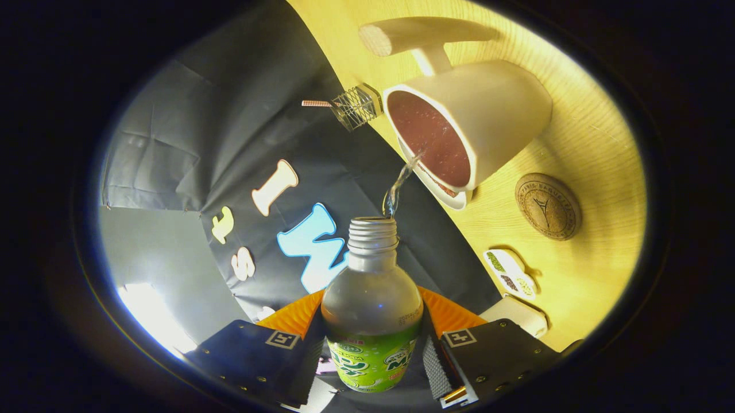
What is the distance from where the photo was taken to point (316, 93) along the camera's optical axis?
1.922 feet

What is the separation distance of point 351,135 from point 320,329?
0.69 metres

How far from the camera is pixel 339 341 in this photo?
0.09 meters

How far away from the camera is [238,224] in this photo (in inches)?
31.70

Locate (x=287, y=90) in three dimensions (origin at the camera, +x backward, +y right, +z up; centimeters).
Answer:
(-52.8, -33.7, 56.0)

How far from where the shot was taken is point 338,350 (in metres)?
0.09

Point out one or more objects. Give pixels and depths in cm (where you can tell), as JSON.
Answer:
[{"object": "clear plastic bottle", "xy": [370, 310]}, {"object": "white cup", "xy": [494, 115], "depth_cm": 5.5}, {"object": "small white saucer", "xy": [455, 202], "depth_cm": 31.5}, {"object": "wooden table", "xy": [597, 143]}, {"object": "round cork coaster", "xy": [547, 206]}]

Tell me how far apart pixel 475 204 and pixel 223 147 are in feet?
3.48

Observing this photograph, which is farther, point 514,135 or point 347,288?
point 347,288

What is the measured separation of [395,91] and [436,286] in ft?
1.97

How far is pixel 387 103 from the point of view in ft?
0.31

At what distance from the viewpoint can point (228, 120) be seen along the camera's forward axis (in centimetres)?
54.0

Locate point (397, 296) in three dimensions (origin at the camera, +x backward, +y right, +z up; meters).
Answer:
(-0.093, 0.013, -0.052)

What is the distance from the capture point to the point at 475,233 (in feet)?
1.16

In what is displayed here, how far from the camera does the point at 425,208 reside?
1.832 feet

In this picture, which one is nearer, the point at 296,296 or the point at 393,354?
the point at 393,354

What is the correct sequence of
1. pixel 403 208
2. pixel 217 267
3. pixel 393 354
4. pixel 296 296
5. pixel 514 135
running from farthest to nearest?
pixel 217 267
pixel 296 296
pixel 403 208
pixel 393 354
pixel 514 135
